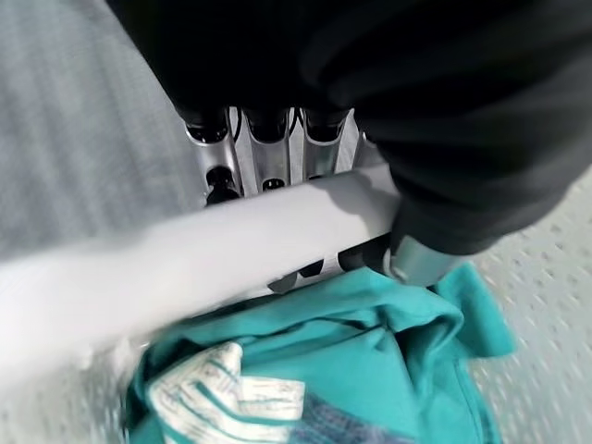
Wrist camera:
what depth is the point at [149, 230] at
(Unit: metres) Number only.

0.077

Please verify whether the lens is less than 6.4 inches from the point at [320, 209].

Yes.

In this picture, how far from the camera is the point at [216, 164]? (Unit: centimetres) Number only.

12.6

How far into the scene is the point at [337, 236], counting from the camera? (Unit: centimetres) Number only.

8.4

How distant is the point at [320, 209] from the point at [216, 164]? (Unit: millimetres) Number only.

66

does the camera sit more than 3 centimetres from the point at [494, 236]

Yes.

